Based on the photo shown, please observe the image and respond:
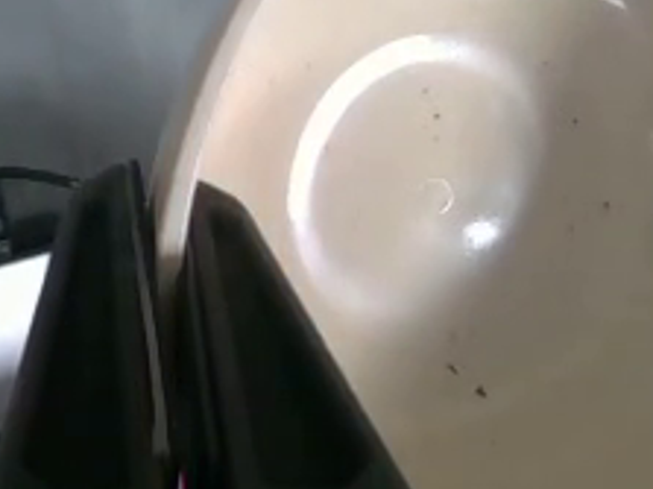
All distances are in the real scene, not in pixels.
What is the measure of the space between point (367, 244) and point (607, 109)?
0.048 meters

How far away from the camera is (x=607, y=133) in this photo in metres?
0.182

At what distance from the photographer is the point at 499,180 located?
178mm

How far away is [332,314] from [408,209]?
22mm

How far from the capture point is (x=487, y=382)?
18.0 centimetres

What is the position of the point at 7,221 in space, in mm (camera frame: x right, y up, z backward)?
(-192, 15, -557)

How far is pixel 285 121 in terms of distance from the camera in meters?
0.155

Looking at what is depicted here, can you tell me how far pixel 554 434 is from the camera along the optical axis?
0.179 metres

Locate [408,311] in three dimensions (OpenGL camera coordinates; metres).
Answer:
(0.013, -0.012, -0.175)

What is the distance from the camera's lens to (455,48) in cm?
16.8

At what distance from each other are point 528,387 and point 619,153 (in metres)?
0.044

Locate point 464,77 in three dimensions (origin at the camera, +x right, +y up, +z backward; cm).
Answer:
(2.2, 2.8, -17.1)

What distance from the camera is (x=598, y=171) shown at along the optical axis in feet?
0.601

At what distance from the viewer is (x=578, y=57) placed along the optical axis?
0.580 feet

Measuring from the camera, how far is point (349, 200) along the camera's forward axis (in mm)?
168
